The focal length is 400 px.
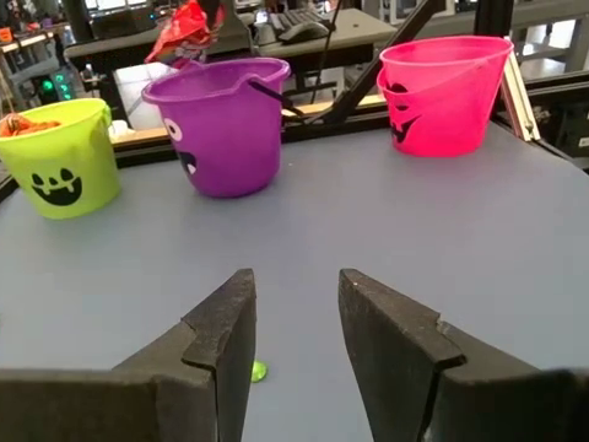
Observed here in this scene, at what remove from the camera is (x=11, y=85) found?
341.9cm

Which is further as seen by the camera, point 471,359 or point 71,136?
point 71,136

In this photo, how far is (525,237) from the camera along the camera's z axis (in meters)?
0.356

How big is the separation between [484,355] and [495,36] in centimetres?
61.6

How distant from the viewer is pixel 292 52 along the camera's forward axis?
0.922m

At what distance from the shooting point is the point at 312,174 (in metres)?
0.503

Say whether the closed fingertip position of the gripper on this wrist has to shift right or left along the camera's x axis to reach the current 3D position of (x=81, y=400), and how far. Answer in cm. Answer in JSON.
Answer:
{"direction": "left", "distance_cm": 2.0}

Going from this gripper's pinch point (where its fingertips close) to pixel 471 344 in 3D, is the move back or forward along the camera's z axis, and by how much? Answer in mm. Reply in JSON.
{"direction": "back", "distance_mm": 43}

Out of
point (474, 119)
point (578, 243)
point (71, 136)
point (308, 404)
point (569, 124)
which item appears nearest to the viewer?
point (308, 404)

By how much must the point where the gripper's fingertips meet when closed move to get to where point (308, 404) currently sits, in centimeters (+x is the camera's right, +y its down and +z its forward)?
(0.7, 9.1, 13.1)

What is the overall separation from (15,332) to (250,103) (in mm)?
298

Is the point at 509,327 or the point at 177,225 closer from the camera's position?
the point at 509,327

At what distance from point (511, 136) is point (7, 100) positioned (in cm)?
413.7

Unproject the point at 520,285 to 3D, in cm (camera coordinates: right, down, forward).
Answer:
(16.8, 4.8, 30.9)

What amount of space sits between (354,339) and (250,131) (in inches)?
13.73

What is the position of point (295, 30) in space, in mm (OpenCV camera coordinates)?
(0, -449, 940)

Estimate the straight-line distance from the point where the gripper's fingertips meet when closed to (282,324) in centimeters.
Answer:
19.7

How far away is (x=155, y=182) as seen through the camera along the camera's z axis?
541 mm

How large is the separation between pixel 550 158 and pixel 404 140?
0.158 m

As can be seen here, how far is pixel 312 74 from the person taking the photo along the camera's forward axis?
0.974 meters

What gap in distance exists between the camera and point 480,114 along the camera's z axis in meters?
0.489

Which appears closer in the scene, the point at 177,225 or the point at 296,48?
the point at 177,225

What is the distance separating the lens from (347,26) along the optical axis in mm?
1013

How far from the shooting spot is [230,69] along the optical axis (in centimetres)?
50.0

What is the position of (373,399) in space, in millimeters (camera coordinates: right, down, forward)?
(16, 37, 84)

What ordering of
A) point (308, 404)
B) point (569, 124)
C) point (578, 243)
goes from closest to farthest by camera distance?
point (308, 404), point (578, 243), point (569, 124)

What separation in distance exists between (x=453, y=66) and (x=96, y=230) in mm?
440
